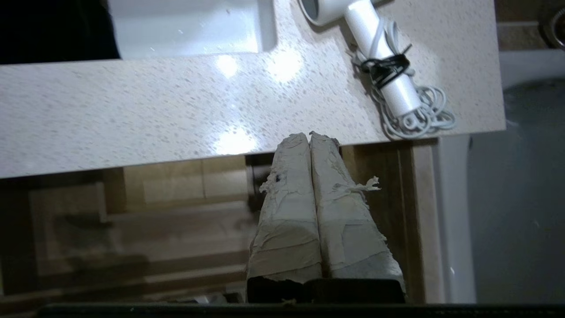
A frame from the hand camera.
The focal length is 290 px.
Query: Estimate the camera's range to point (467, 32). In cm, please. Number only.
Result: 40.6
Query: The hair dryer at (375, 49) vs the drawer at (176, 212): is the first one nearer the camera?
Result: Yep.
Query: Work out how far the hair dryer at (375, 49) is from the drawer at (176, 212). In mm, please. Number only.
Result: 791
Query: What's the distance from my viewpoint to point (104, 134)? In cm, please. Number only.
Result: 34.1
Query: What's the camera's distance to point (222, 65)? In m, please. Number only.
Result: 0.360
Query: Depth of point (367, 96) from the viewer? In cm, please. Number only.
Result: 38.1
